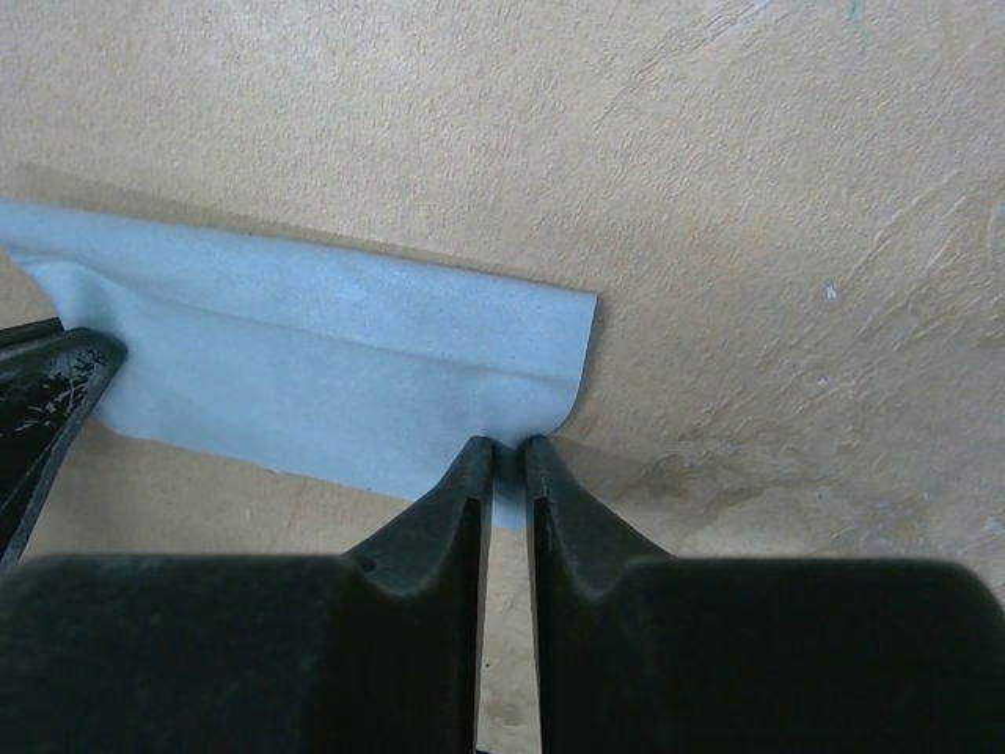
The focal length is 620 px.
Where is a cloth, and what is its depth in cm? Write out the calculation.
Pixel: (314, 377)
Opposite edges: (62, 319), (570, 408)
Size in pixels = sqrt((570 - 62)^2 + (408 - 319)^2) = 516 px
Real size: about 12.7 cm
Distance = focal length * real size / size in pixels = 620 * 12.7 / 516 = 15.3 cm
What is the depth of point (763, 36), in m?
0.108
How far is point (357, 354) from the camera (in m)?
0.148
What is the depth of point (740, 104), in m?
0.113
